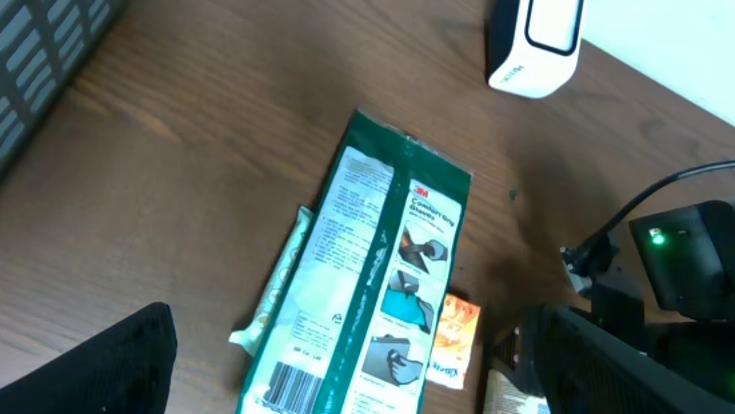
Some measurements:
What's the left-right separation from the fingertips to the packet @ (246, 338), in meters?
0.08 metres to the left
State the gripper-frame displacement from the fingertips to the package @ (340, 361). I need it in meters.
0.01 metres to the left, 0.20 metres down, 0.16 metres forward
From where this photo was taken, how far away is the packet @ (246, 338), in meters?
0.34 metres
